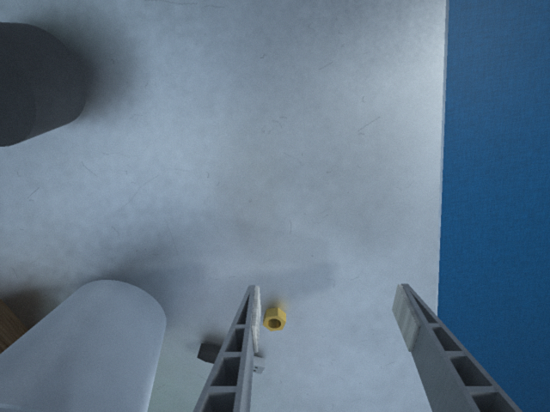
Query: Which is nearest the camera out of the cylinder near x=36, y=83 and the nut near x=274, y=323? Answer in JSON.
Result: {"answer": "cylinder"}
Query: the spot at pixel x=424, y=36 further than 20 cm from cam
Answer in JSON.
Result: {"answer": false}
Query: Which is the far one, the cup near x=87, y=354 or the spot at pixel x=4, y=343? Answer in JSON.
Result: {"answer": "spot at pixel x=4, y=343"}
